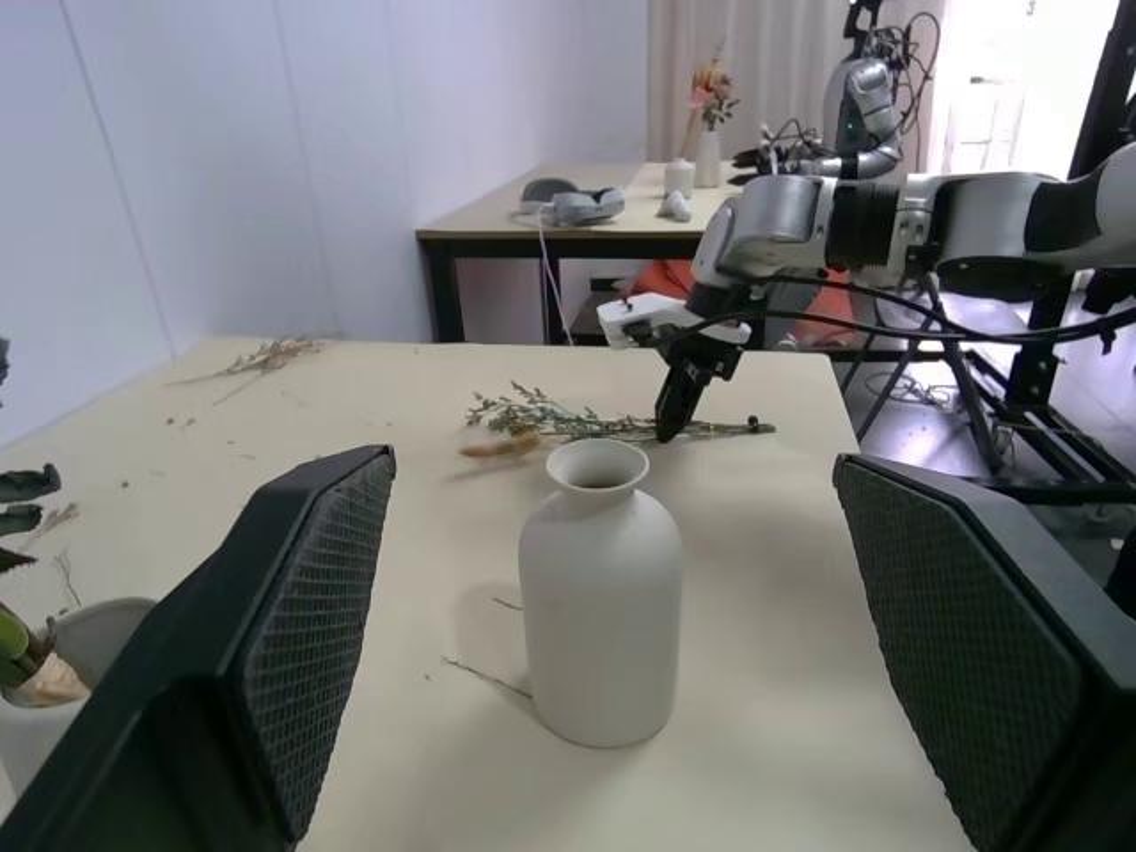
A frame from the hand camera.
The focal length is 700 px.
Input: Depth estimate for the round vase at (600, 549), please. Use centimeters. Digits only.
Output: 29.6
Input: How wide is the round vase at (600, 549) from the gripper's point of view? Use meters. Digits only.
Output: 0.069
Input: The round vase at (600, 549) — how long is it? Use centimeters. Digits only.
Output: 13.9
